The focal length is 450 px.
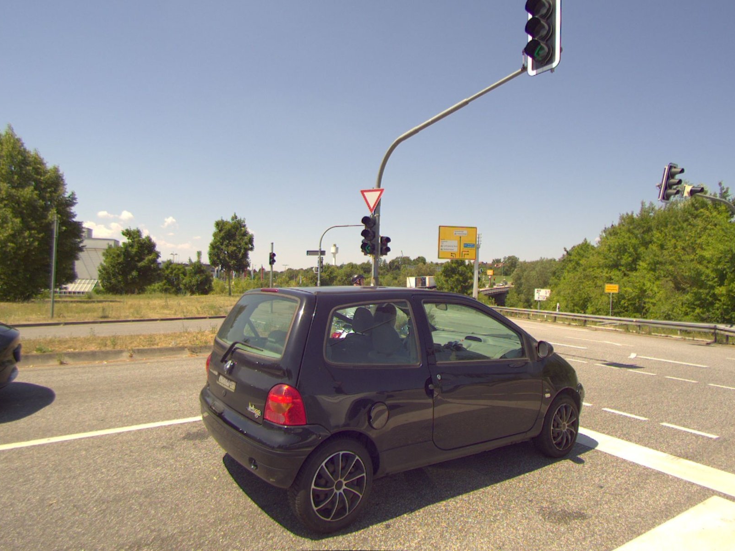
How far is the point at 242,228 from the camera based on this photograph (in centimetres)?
4593

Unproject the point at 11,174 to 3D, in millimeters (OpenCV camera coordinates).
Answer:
(-17126, -4648, 21170)

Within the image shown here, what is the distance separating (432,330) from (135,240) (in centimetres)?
4236

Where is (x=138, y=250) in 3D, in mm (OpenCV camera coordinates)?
(-20985, -2241, 40535)

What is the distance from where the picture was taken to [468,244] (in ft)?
165

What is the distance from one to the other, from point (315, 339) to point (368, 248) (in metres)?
9.98

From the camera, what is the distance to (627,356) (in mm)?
11010

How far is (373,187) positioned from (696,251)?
25.3 meters

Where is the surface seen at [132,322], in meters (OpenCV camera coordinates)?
(-7.13, 1.37, 13.47)

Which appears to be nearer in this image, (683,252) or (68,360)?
(68,360)

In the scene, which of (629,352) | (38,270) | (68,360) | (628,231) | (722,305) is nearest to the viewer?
(68,360)

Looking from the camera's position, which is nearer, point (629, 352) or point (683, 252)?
point (629, 352)

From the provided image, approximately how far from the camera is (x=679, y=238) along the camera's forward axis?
34.9 m

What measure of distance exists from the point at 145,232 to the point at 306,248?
17179 mm

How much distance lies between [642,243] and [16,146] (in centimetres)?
4639

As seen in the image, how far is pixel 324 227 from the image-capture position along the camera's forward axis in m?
33.9

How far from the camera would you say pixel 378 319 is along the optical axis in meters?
3.97

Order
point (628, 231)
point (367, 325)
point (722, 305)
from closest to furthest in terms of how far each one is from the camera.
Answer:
point (367, 325) → point (722, 305) → point (628, 231)

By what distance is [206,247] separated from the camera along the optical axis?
43047 millimetres

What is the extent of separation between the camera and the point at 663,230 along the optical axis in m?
37.7

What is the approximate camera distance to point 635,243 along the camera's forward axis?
42.7 meters

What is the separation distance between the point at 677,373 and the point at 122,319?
14.8 metres

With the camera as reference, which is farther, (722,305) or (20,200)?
(722,305)
